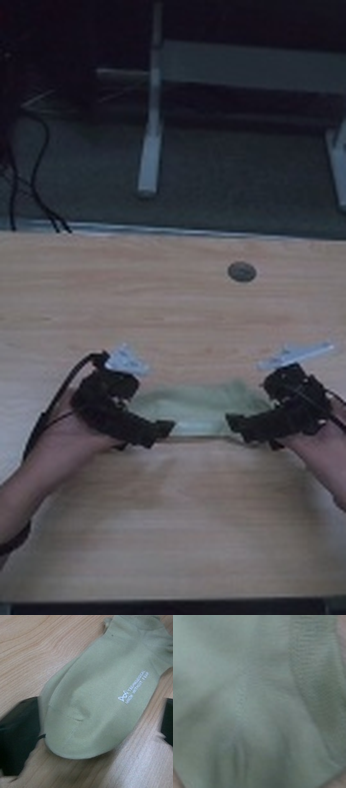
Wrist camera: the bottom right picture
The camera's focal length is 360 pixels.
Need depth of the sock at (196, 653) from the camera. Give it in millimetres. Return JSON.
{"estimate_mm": 146}

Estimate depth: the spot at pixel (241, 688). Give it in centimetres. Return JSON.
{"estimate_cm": 14}

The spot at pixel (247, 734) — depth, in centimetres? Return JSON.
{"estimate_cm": 14}

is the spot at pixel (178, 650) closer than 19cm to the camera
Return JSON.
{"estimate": true}

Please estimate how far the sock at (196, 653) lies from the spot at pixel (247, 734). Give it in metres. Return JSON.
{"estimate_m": 0.04}

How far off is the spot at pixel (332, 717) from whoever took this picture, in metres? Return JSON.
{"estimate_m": 0.14}

